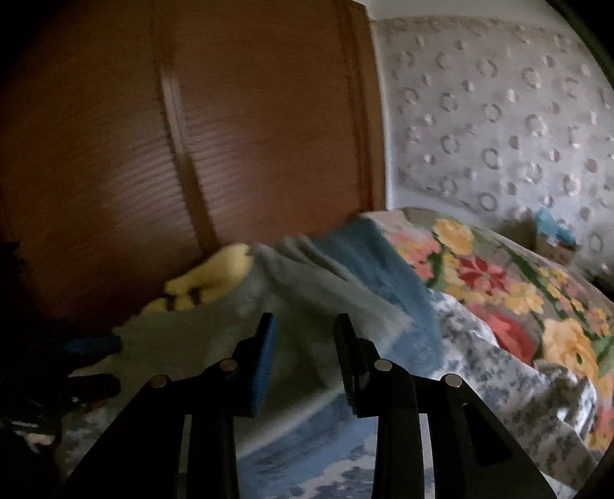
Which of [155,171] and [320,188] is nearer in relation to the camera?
[155,171]

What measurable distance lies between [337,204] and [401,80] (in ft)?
4.273

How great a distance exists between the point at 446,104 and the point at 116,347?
1897mm

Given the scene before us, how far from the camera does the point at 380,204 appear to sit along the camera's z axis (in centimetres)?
138.2

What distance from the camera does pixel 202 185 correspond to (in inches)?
25.09

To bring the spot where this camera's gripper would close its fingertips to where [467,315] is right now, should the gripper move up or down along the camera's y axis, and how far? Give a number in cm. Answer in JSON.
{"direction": "down", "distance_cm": 9.7}

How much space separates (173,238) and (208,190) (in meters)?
0.182

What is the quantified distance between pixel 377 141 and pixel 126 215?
1.752m

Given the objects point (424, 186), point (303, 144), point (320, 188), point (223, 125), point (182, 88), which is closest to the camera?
point (182, 88)

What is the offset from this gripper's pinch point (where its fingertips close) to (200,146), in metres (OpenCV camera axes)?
(-0.303, -0.380, 0.452)

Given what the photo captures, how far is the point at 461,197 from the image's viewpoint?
1.390m

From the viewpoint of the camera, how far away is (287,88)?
645 mm

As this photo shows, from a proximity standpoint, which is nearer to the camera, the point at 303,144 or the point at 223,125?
the point at 223,125

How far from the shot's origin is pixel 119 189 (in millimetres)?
495

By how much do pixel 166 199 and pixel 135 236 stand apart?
0.477 feet

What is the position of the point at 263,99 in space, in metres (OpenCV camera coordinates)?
(-0.132, -0.530, 0.621)

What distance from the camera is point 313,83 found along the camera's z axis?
0.681 m

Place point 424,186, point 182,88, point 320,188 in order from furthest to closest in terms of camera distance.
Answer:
1. point 424,186
2. point 320,188
3. point 182,88

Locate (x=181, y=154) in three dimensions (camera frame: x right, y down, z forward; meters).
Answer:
(-0.348, -0.313, 0.559)

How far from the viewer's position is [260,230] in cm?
81.6

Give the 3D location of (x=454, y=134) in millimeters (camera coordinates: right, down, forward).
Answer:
(1029, -889, 1210)

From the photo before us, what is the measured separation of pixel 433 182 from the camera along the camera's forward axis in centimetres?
153.8

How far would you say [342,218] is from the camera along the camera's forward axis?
1031 mm

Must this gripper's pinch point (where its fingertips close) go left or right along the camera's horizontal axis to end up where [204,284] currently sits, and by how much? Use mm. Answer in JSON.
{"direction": "left", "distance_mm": 238}

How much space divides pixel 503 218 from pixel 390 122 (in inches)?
44.36

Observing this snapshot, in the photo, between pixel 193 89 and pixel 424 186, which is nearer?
pixel 193 89

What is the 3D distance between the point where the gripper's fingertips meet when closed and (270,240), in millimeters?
749
